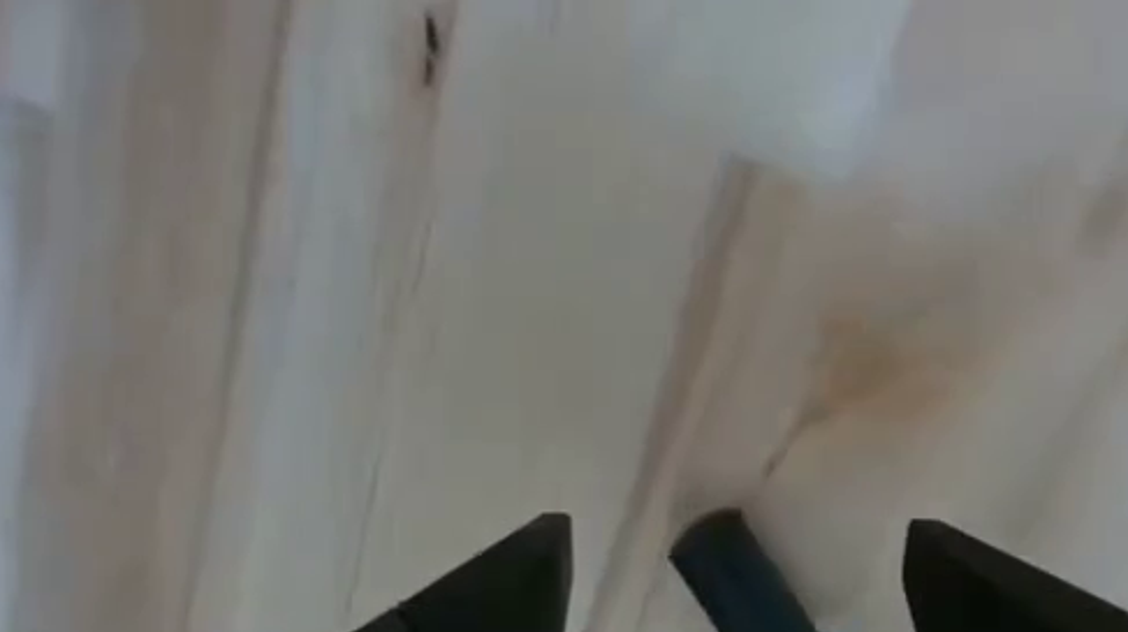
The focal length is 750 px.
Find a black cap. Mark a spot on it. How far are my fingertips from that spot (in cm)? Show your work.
Where the fingertips would meet: at (739, 547), depth ~ 10.9 cm
Black cap: at (726, 568), depth ~ 13.9 cm
Forward = object depth - fingertip depth = 13.9 - 10.9 = 3.0 cm
Right of the fingertips ~ 0.1 cm
Down from the fingertips ~ 0.9 cm
Straight-line distance = sqrt(forward**2 + right**2 + down**2) = sqrt(3.0**2 + 0.1**2 + 0.9**2) = 3.1 cm
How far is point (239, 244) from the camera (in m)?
0.130
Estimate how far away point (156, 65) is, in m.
0.122
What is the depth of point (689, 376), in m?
0.137
